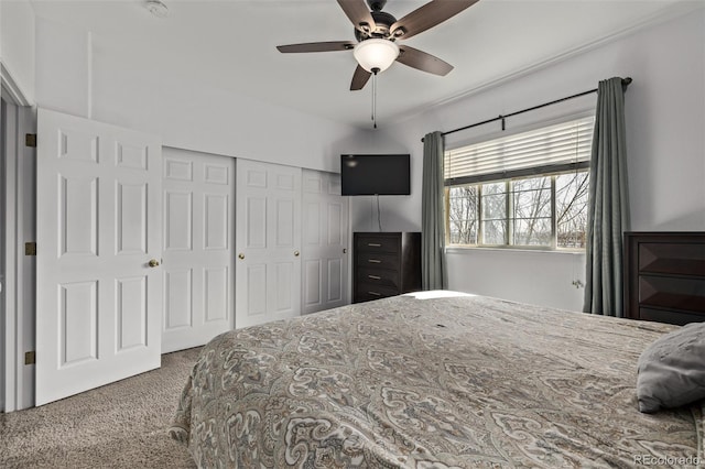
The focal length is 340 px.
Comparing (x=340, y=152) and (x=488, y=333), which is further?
(x=340, y=152)

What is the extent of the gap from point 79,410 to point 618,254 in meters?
3.84

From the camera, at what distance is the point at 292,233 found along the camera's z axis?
4.12 metres

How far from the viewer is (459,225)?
3.78m

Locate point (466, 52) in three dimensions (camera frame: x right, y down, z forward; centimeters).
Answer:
(93, -149, 274)

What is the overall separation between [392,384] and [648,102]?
285cm

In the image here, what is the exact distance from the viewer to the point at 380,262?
4.04m

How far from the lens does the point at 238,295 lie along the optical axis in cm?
368

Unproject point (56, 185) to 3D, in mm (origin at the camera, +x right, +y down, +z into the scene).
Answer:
(-2058, -341, 2332)

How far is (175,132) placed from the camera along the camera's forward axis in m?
3.17

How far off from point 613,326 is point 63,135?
3532 mm

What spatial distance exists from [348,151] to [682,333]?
3982 mm

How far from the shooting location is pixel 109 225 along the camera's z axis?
8.46 ft

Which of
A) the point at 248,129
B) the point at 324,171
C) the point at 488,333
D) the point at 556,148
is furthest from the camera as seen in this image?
the point at 324,171

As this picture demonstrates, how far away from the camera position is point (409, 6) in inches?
85.6

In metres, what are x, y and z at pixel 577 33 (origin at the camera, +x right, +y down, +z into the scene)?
(1.68, -1.50, 2.50)

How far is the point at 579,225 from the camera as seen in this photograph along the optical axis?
9.25ft

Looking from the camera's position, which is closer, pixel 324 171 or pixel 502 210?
pixel 502 210

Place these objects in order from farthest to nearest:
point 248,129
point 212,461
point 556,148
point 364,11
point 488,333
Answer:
point 248,129, point 556,148, point 364,11, point 488,333, point 212,461

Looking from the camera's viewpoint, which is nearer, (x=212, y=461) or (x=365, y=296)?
(x=212, y=461)

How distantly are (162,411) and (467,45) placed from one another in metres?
3.42

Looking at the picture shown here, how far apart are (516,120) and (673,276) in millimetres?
1877

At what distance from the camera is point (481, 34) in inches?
98.3
